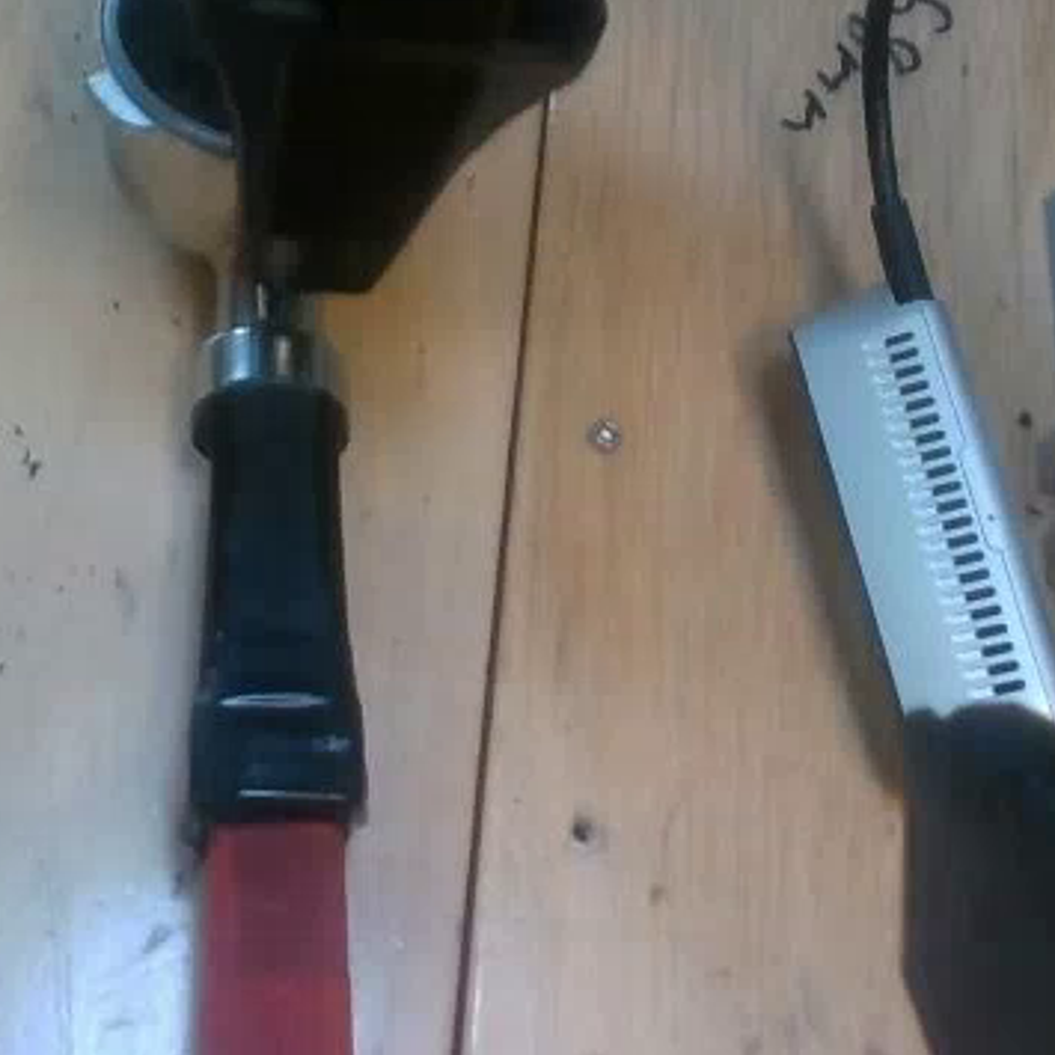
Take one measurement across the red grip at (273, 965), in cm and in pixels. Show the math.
Real span ≈ 2.2 cm
Edge pixels: (200, 965), (346, 965)
Span in pixels = 346 - 200 = 146 px
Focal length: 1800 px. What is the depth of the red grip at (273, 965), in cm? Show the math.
Distance from the camera = focal length × real span / span in pixels = 1800 × 2.2 / 146 = 27.1 cm
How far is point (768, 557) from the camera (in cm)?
31.4
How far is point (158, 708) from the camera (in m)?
0.288
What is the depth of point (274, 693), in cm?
26.6
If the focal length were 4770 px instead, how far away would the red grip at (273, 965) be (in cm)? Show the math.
Distance from the camera = focal length × real span / span in pixels = 4770 × 2.2 / 146 = 71.9 cm
